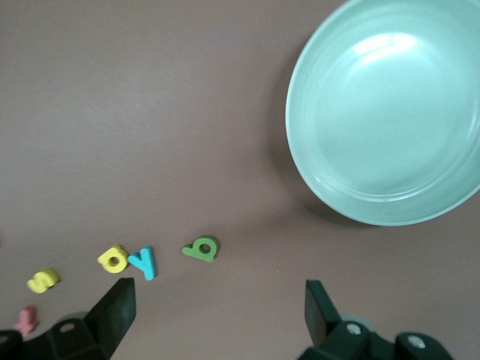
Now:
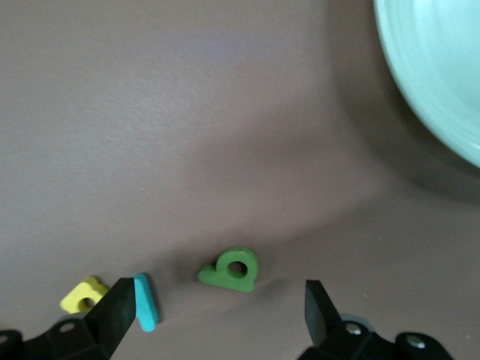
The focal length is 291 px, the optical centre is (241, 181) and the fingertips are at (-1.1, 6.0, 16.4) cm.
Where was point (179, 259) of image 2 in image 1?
[171, 238]
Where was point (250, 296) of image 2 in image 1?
[211, 265]
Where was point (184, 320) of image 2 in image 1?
[170, 276]
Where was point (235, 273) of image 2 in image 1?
[203, 251]
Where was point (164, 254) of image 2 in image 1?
[162, 234]
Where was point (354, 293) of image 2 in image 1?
[271, 269]
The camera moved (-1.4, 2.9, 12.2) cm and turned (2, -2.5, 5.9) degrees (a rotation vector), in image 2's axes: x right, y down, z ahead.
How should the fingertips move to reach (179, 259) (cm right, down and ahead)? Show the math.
Same point in image 1: (171, 238)
Lens distortion: small
With the camera's turn undone = (171, 238) rotated by (-2, 2.5, -5.9) degrees = (191, 254)
Parallax in x = 191 - 179 = 12 px
Pixels from centre = 191 - 241 = -50 px
Depth = (focal length * move right - pixels from centre * move ahead) / parallax = (291 * (-1.4) - (-50) * 12.2) / 12 = (-407.4 - (-610)) / 12 = 202.6 / 12 = 16.9 cm
Right of the camera = (x - centre x) * depth / focal length = (179 - 241) * 16.9 / 291 = -3.6 cm
Down from the camera = (y - centre y) * depth / focal length = (259 - 181) * 16.9 / 291 = 4.5 cm
From the fingertips = (right, down, depth) - fingertips = (-3.6, 4.5, 16.9) - (-1.1, 6.0, 16.4) = (-2.5, -1.5, 0.5) cm
Between the fingers? maybe
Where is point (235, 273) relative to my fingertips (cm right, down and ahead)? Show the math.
Same point in image 1: (203, 251)
Lens distortion: small, but the shift is too small to rely on once the turn is undone
Depth by eye: about 17.2 cm
Right of the camera = (x - centre x) * depth / focal length = (235 - 241) * 17.2 / 291 = -0.4 cm
Down from the camera = (y - centre y) * depth / focal length = (273 - 181) * 17.2 / 291 = 5.4 cm
From the fingertips = (right, down, depth) - fingertips = (-0.4, 5.4, 17.2) - (-1.1, 6.0, 16.4) = (0.7, -0.6, 0.8) cm
Between the fingers? maybe
